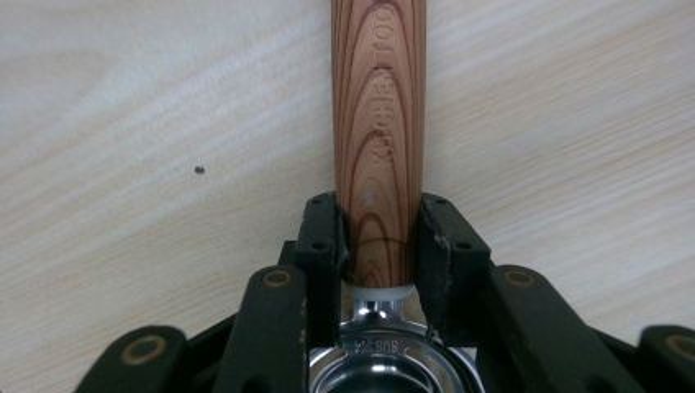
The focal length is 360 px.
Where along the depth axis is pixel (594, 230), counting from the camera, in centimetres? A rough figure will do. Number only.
12
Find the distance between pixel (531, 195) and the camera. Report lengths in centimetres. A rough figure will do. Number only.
12
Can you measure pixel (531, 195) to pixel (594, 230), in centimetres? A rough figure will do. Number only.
3
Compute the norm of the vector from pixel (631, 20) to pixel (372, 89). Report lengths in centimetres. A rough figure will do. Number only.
10
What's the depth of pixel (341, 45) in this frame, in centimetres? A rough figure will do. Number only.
8
